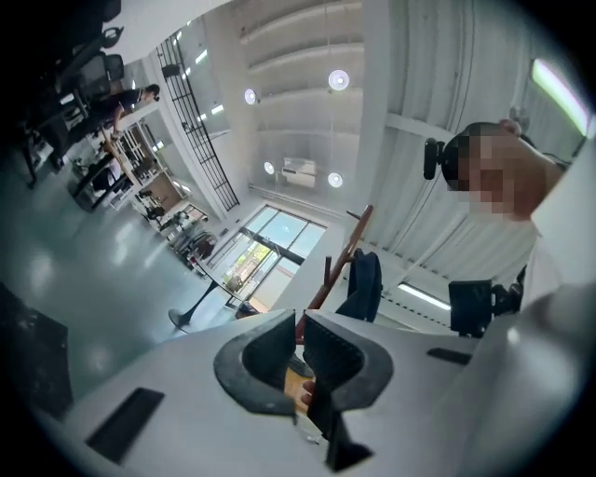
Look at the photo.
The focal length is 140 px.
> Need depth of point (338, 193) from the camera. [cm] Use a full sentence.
Relative to the camera, point (338, 193) sits at a depth of 511.3 cm.
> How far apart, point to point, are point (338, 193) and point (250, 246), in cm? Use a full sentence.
The Euclidean distance from point (338, 193) to point (250, 246) measures 406.0 cm.
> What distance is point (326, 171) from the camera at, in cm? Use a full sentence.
Looking through the camera, point (326, 171) is about 495.1 cm away.
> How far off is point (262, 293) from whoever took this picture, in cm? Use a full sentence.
Looking through the camera, point (262, 293) is about 443.2 cm away.
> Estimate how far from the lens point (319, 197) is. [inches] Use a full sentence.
Point (319, 197) appears at a camera distance of 223.0 in.
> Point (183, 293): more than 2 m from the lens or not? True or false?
True
